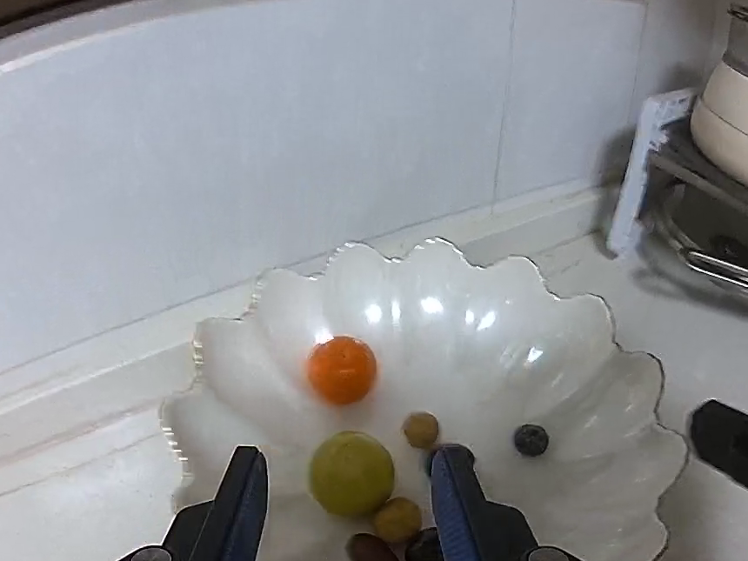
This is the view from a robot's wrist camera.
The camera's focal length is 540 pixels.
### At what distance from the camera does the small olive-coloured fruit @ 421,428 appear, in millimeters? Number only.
326

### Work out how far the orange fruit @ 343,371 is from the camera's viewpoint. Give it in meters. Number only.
0.340

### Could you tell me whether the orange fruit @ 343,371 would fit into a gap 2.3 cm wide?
no

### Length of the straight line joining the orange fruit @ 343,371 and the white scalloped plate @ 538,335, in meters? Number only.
0.137

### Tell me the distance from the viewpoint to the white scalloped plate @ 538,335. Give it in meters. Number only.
0.352

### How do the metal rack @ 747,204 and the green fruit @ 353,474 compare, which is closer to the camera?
green fruit

